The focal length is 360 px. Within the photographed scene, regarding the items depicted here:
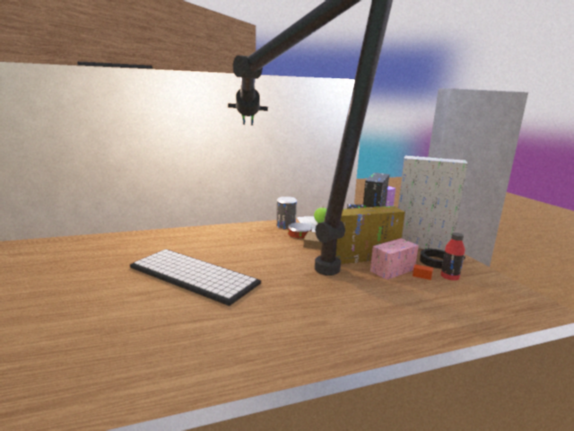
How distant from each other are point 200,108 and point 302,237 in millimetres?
721

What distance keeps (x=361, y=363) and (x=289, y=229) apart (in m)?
0.648

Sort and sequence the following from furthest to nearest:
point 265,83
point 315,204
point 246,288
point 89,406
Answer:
1. point 315,204
2. point 265,83
3. point 246,288
4. point 89,406

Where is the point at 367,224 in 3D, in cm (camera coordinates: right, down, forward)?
(23.6, 2.5, 105.6)

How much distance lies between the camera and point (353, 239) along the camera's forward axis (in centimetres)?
105.9

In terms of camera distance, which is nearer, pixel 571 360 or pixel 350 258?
pixel 571 360

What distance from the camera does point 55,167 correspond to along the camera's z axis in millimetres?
1405

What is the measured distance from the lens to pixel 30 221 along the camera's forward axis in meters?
1.435

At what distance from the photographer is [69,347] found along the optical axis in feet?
2.254

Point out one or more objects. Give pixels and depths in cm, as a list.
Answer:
- can [286, 212]: 131.7 cm
- block [422, 272]: 99.7 cm
- box [368, 232]: 106.6 cm

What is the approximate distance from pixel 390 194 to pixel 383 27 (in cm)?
82.1

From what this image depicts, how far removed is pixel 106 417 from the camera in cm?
54.3

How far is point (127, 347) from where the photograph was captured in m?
0.692

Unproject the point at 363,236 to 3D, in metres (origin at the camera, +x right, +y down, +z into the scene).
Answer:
(0.228, 0.063, 1.066)

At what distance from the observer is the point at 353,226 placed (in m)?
1.046

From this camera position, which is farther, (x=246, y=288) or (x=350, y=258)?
(x=350, y=258)

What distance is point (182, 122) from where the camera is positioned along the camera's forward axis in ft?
4.926

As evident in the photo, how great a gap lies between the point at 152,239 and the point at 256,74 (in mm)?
642
